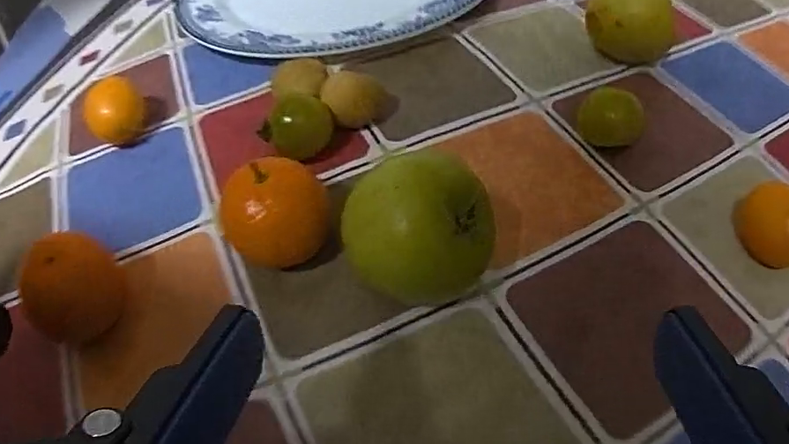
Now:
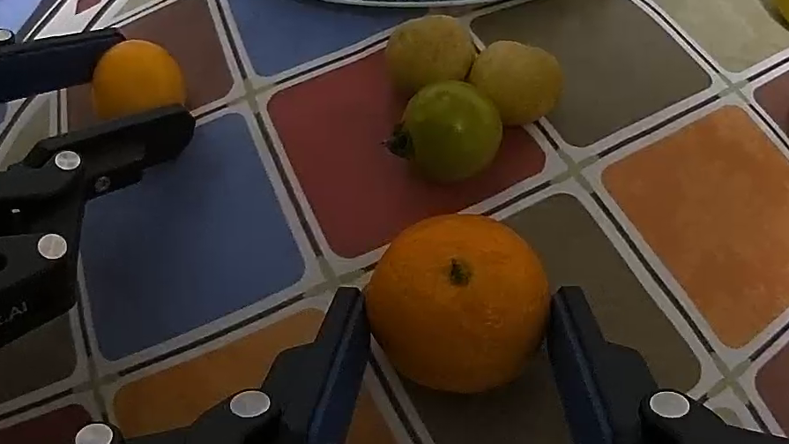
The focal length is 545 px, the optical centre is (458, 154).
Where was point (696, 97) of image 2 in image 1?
[499, 108]
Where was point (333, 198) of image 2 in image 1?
[228, 172]
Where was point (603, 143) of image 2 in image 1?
[414, 138]
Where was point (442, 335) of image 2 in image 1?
[253, 217]
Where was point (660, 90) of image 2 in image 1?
[471, 104]
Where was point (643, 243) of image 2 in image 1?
hidden
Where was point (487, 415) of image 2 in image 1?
[296, 296]
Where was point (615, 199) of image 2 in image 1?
hidden
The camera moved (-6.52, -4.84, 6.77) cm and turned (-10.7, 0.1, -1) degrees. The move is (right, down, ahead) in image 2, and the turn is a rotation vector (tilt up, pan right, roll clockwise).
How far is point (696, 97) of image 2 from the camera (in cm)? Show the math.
Match in image 1: (499, 108)
Lens distortion: too large to triangulate
Depth by eye ≈ 18.0 cm
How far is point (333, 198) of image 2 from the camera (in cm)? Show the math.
Match in image 1: (228, 172)
Lens distortion: too large to triangulate
Depth by eye ≈ 15.4 cm
